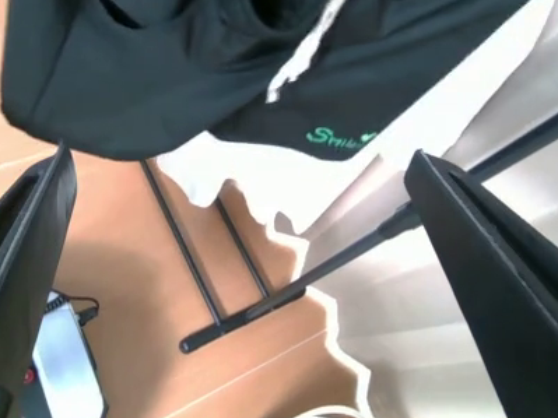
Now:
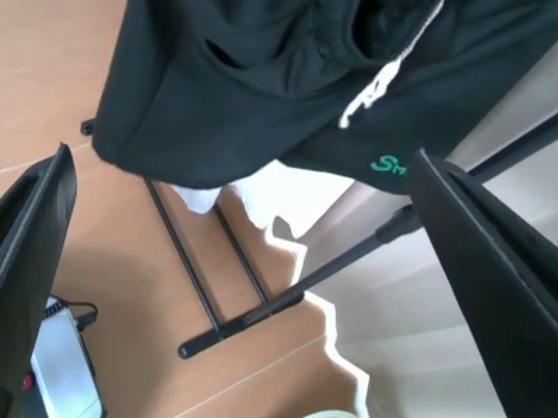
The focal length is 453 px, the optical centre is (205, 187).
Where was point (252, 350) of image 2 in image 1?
[253, 344]
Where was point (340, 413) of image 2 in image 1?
[342, 408]
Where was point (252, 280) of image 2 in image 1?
[254, 275]
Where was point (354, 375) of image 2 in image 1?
[354, 370]
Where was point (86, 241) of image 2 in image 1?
[87, 235]
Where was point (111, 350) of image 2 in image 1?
[112, 344]
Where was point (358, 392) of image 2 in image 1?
[359, 387]
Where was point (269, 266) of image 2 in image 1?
[271, 261]
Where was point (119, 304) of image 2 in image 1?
[120, 298]
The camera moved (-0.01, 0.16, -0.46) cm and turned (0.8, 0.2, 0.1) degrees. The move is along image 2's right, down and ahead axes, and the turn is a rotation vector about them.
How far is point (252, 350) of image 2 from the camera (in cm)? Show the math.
Same point in image 1: (253, 344)
Lens distortion: small
Without the rotation = (253, 344) rotated by (-0.8, -0.2, -0.1) degrees = (252, 351)
Parallax in y = 351 - 350 = 1 px, too small to triangulate
Depth by eye ≈ 124.3 cm
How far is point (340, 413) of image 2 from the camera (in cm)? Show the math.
Same point in image 1: (342, 408)
Lens distortion: small
Without the rotation = (342, 408) rotated by (-0.8, -0.2, -0.1) degrees = (342, 415)
Parallax in x = 342 - 340 = 2 px, too small to triangulate
Depth by eye ≈ 118.2 cm
